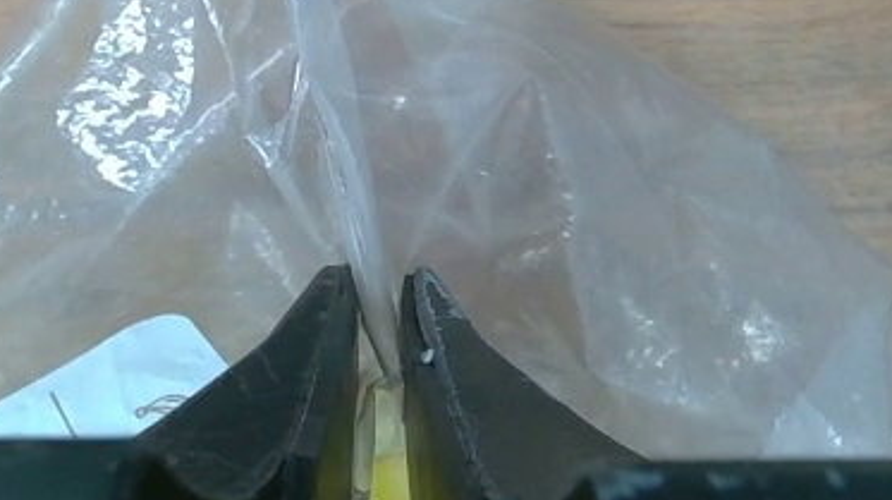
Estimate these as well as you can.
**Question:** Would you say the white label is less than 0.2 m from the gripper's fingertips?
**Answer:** Yes

